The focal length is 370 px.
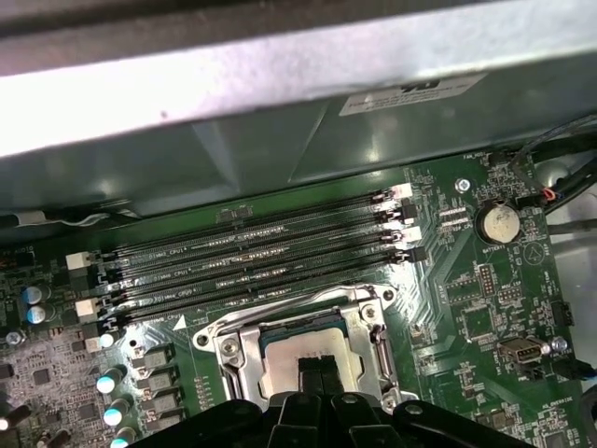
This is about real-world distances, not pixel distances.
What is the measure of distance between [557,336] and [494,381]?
43mm

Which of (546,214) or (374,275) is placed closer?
(374,275)

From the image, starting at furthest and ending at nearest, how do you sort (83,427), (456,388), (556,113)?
(456,388)
(83,427)
(556,113)

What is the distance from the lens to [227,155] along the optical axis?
100 mm

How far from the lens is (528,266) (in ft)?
0.646

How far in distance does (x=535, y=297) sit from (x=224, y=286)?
0.165 metres

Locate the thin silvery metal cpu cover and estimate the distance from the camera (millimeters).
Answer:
(238,349), 174 millimeters

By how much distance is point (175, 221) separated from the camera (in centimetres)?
17.7

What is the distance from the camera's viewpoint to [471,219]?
7.63 inches

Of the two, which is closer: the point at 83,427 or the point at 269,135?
the point at 269,135

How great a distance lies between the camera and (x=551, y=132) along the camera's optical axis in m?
0.166

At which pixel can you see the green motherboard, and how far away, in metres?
(485, 317), 0.193 metres

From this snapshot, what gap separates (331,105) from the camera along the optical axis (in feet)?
0.246

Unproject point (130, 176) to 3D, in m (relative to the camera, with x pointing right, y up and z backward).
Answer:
(-0.048, 0.015, -0.107)

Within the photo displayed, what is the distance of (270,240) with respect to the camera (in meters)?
0.181

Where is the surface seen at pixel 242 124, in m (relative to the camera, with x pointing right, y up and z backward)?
(-0.011, 0.021, -0.075)

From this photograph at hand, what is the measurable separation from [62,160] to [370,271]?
14.2 cm

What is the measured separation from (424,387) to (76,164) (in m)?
0.184

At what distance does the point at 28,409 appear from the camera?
16.8cm
